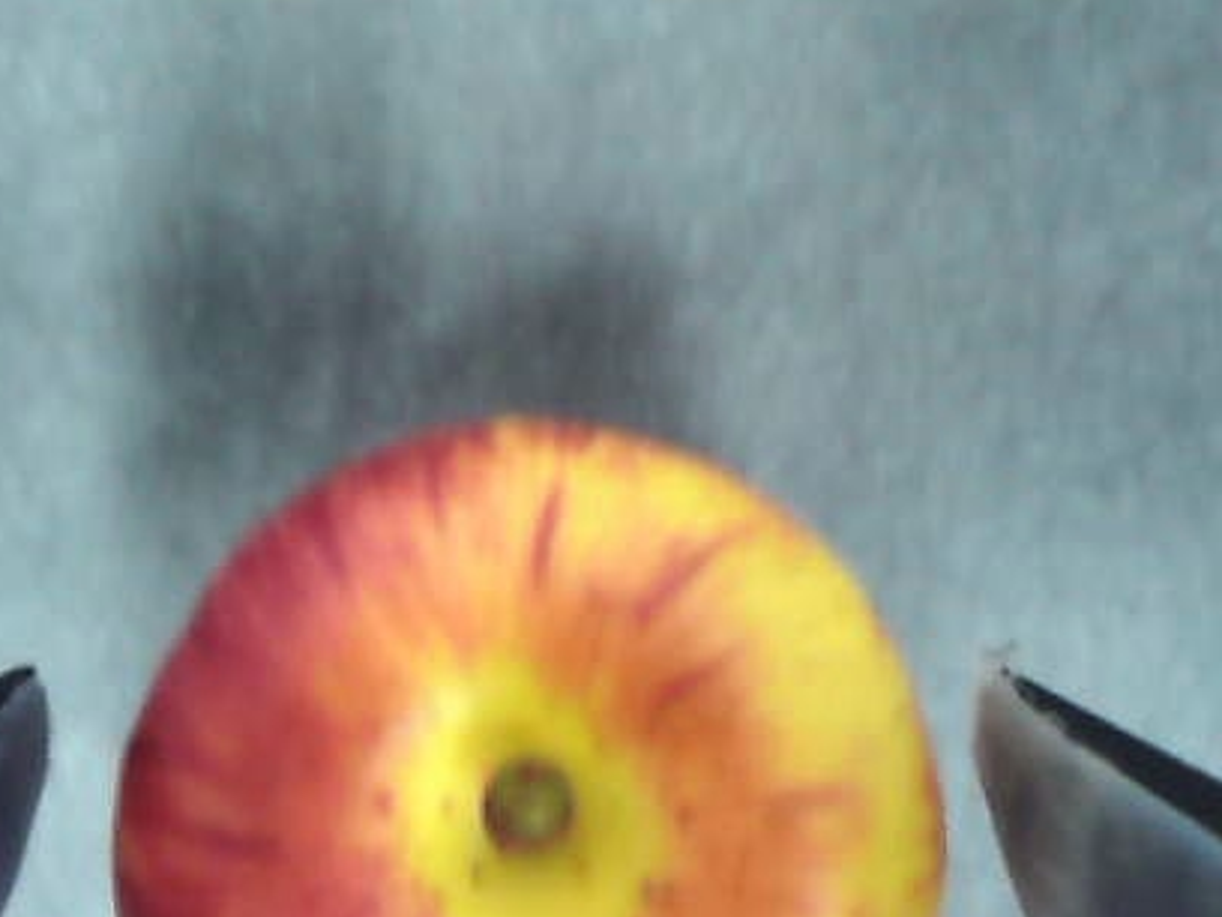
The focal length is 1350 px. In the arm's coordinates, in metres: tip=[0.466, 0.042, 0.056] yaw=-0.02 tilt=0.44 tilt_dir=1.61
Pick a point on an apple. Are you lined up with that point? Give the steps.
Apple: pixel (528, 792)
Where the gripper would land: (528, 703)
Error right in the picture: about 0.000 m
Error up in the picture: about -0.004 m
Picture right, in the arm's axes = (cos(yaw), sin(yaw)) = (cos(-0.02), sin(-0.02)) = (1.000, -0.020)
Picture up, in the arm's axes = (-sin(yaw), cos(yaw)) = (0.020, 1.000)
Move = error right * picture right + error up * picture up = 0.000 * (1.000, -0.020) + (-0.004) * (0.020, 1.000) = (0.000, -0.004) m
New position = tip + move = (0.466, 0.042) + (0.000, -0.004) = (0.466, 0.038) m
Distance to move = sqrt(0.000^2 + (-0.004)^2) = 0.004 m
Lined up (within 0.02 m)? 0.004 < 0.02, so yes
